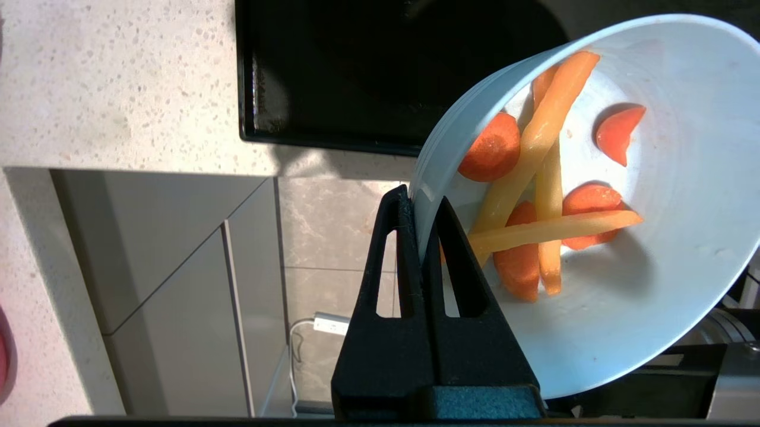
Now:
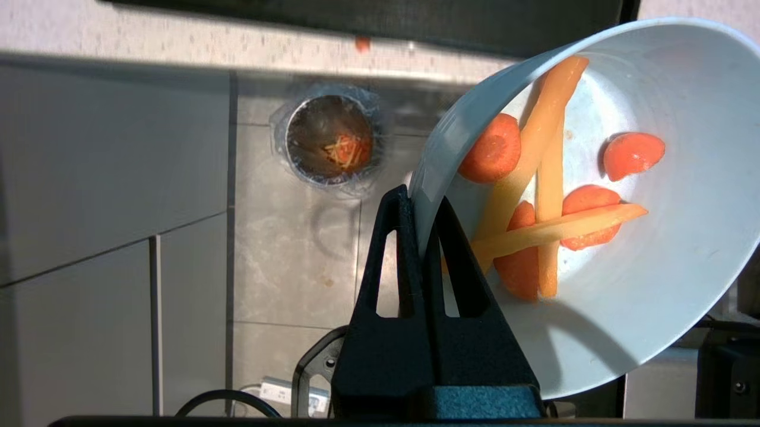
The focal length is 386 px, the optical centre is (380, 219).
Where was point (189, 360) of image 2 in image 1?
[259, 314]
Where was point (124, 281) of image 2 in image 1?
[209, 270]
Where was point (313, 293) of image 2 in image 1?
[357, 241]
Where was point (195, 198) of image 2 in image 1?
hidden
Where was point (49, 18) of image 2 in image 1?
[186, 137]
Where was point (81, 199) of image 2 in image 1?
[170, 214]
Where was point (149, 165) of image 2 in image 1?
hidden
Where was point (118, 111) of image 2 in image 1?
hidden
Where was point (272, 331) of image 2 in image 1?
[321, 275]
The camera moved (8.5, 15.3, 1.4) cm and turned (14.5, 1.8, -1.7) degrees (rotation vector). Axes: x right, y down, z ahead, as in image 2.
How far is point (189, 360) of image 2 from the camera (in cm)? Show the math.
In image 1: (259, 314)
Lens distortion: small
With the camera's turn undone = (259, 314) rotated by (-14.5, -1.8, 1.7) degrees = (228, 424)
Shift in y = 424 - 360 = 64 px
Pixels from centre = 424 - 219 = 205 px
Depth = (focal length * move down - pixels from centre * move ahead) / shift = (386 * 15.3 - 205 * 1.4) / 64 = (5905.8 - 287) / 64 = 5618.8 / 64 = 87.8 cm
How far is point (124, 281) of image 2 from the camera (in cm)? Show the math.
In image 1: (209, 270)
Lens distortion: small
With the camera's turn undone = (209, 270) rotated by (-14.5, -1.8, 1.7) degrees = (179, 371)
Shift in y = 371 - 281 = 90 px
Pixels from centre = 371 - 219 = 152 px
Depth = (focal length * move down - pixels from centre * move ahead) / shift = (386 * 15.3 - 152 * 1.4) / 90 = (5905.8 - 212.8) / 90 = 5693 / 90 = 63.3 cm
